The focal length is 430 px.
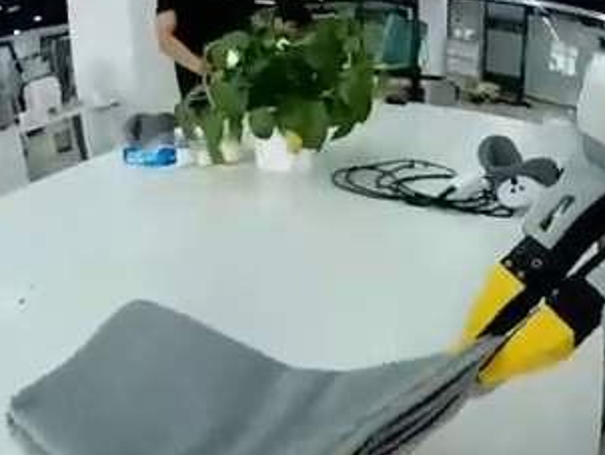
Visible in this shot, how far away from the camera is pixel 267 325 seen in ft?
1.252

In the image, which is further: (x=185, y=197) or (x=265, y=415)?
(x=185, y=197)

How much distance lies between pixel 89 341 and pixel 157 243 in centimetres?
22.1

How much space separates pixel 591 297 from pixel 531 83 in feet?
20.904

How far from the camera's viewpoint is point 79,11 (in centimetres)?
301.7

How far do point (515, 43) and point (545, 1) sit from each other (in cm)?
86.2

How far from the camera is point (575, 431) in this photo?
0.801 feet

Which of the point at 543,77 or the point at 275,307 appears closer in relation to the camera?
the point at 275,307

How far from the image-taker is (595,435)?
0.774 ft

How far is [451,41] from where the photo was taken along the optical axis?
18.896 ft

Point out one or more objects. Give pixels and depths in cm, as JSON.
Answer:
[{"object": "potted plant", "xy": [285, 77], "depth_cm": 68.4}, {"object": "grey towel", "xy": [215, 417], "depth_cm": 26.6}]

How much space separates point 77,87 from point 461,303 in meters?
3.879

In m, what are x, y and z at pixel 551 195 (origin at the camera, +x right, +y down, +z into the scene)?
(0.132, -0.022, 0.200)

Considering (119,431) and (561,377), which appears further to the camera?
(561,377)

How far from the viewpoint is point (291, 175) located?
785 millimetres

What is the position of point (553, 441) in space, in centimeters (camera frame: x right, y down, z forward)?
(18.4, 14.8, 23.9)

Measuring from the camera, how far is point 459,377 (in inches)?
6.52

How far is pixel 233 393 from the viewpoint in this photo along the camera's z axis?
0.942 ft
